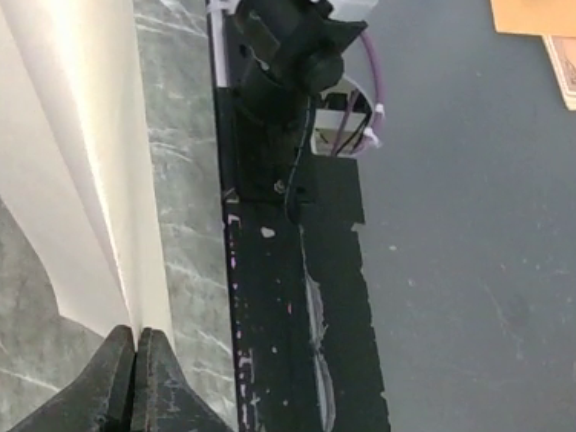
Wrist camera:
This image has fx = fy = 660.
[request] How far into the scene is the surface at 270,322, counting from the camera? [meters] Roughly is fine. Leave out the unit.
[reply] 0.53
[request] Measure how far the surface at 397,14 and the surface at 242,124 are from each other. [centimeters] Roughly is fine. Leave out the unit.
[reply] 25
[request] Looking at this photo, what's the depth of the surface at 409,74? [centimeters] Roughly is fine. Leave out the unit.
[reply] 70
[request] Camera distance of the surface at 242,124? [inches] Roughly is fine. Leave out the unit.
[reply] 23
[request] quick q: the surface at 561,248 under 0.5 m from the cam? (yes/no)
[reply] no
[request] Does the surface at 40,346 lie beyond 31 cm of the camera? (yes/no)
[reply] yes
